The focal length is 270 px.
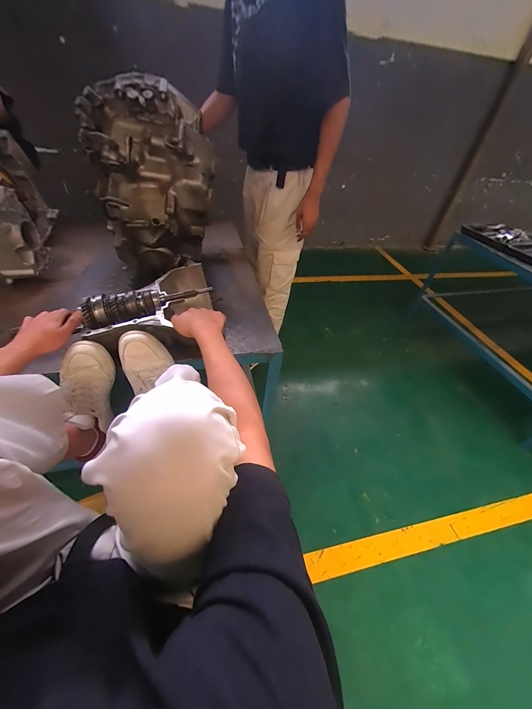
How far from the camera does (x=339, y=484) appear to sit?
1134 mm

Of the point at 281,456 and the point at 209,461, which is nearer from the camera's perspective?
the point at 209,461

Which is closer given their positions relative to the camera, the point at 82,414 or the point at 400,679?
the point at 82,414

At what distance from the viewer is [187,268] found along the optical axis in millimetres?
736

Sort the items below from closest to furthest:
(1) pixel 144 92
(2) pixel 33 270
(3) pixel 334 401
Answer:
(1) pixel 144 92 → (2) pixel 33 270 → (3) pixel 334 401

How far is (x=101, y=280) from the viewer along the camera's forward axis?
3.030ft

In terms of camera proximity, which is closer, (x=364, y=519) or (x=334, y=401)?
(x=364, y=519)

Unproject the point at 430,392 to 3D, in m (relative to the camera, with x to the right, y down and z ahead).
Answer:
(0.968, 0.222, 1.560)

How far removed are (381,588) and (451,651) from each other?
0.220 meters

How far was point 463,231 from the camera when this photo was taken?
1.547 meters

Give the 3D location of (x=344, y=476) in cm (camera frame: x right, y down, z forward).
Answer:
(34.6, 53.5, 116.2)

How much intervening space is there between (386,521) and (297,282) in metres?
1.775

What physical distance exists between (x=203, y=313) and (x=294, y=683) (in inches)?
20.54

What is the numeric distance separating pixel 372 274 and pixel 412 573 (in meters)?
2.309

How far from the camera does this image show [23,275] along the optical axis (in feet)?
2.585

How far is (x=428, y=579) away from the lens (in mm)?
920

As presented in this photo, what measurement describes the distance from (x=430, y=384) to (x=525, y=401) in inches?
16.08

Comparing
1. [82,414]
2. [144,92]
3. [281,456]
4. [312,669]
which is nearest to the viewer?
[312,669]

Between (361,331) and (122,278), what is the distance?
5.001 feet

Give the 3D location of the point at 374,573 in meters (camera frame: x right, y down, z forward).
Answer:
(0.379, 0.761, 0.924)

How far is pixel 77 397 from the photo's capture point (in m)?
0.558

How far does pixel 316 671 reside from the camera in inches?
6.03

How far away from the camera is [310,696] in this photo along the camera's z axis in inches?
5.53
